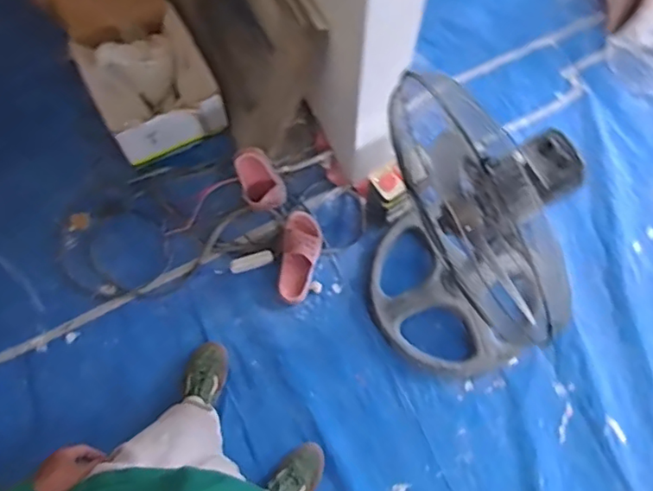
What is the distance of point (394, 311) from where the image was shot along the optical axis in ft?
5.19

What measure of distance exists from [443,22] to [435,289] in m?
0.91

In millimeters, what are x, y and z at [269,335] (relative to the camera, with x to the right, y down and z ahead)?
(-156, 249, 1585)

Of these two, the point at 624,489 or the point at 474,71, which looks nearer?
the point at 624,489

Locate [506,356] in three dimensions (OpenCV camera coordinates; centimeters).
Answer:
(48.5, 29.9, 154.7)

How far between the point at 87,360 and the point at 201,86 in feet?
2.75

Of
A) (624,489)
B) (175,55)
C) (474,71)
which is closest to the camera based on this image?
(624,489)

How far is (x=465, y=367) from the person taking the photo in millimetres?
1526

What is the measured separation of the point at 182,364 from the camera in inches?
58.59

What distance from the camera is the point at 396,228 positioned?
1.62 meters

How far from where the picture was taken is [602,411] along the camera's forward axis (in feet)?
4.96

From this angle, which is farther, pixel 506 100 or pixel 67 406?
pixel 506 100

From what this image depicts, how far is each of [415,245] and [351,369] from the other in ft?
1.25

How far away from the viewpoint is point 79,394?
4.932 feet

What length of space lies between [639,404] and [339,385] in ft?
2.56

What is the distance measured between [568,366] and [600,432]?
0.598 feet

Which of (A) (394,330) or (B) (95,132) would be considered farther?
(B) (95,132)

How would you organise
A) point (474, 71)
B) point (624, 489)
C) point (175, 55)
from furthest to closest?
point (474, 71)
point (175, 55)
point (624, 489)

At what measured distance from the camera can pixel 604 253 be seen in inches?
64.34

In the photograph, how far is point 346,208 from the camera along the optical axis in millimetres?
1700

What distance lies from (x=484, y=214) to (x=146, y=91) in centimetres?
115.8

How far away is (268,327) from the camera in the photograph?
1590 millimetres

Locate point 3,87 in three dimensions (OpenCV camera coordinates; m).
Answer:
(-1.047, -0.512, 1.865)
